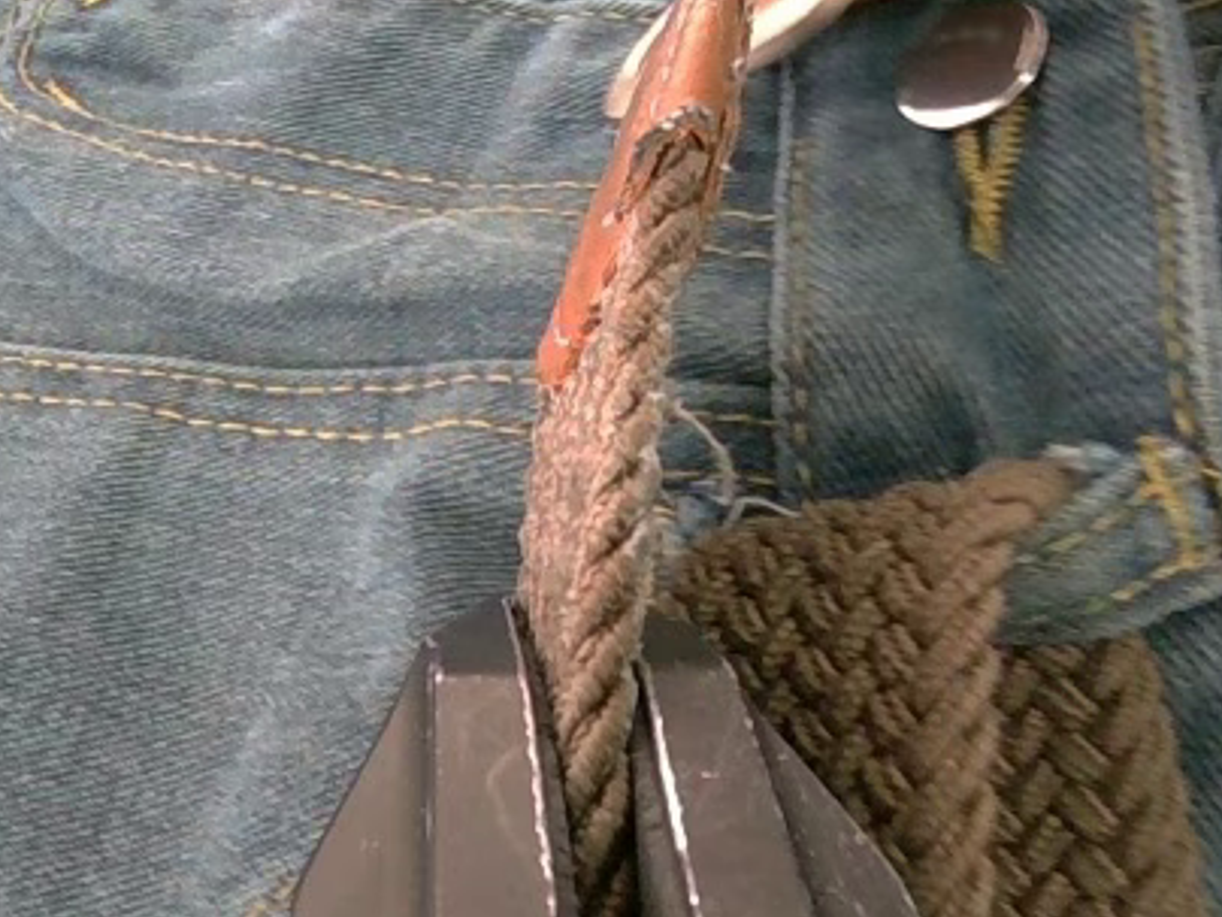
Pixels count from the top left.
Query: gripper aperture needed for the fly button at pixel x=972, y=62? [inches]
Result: That'd be about 0.7 inches.
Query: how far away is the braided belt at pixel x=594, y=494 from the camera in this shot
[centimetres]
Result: I'd estimate 7.9 centimetres.
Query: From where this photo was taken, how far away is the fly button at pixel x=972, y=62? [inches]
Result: Looks like 5.1 inches.
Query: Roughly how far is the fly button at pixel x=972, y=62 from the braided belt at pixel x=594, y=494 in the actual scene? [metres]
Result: Approximately 0.085 metres.
